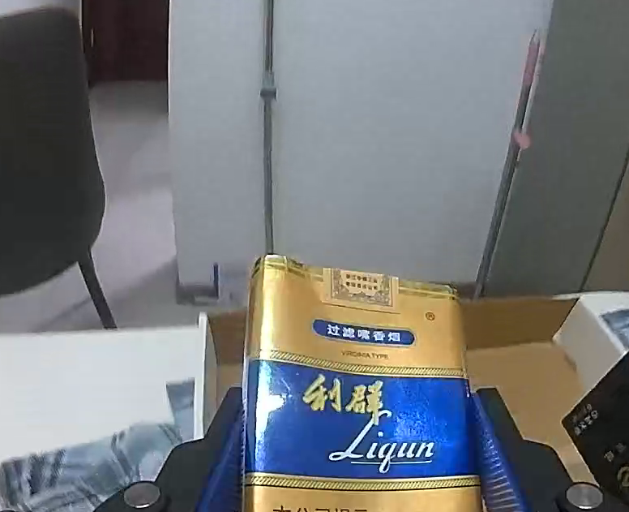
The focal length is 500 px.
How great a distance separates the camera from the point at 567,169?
41.82 inches

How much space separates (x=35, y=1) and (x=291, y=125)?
96.93 inches

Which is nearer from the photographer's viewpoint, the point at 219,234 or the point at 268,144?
the point at 268,144

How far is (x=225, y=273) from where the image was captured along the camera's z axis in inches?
57.19

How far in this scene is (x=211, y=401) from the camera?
0.233 meters

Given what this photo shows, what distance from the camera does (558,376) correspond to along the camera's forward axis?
287mm

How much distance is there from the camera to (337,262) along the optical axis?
1.462 meters

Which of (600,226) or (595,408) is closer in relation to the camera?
(595,408)

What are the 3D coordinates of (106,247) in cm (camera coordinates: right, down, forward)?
(-77.7, -3.6, 174.8)

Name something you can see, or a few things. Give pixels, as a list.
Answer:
- open cardboard box (511, 380)

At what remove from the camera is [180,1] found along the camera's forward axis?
1029 millimetres

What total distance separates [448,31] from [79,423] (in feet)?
3.861

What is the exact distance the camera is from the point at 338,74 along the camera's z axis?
3.810ft

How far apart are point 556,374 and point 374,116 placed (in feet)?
3.392

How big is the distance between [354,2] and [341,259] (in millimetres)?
724

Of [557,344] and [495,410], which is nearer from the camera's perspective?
[495,410]

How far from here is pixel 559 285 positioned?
3.626ft

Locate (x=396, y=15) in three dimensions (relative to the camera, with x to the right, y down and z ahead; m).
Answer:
(0.186, -0.580, 1.088)
